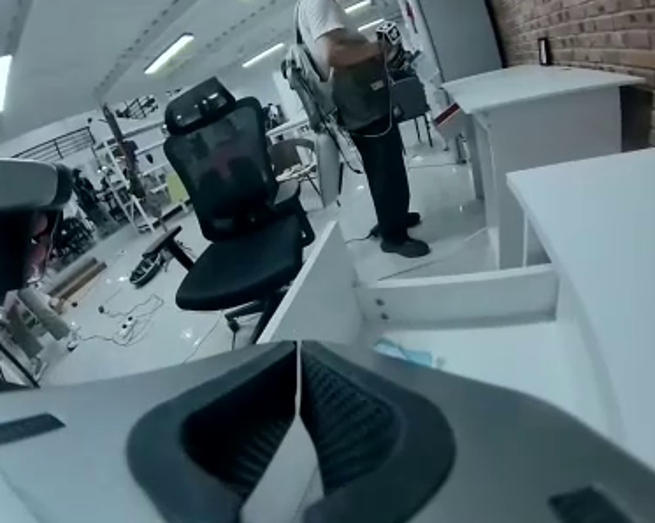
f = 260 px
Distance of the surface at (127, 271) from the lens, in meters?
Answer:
2.60 m
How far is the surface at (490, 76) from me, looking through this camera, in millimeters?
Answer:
1196 mm
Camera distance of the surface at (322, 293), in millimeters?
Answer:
328 mm
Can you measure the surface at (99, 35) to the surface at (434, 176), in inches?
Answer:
164 in
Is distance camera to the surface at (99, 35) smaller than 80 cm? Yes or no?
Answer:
no
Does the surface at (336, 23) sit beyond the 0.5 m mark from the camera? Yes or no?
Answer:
yes
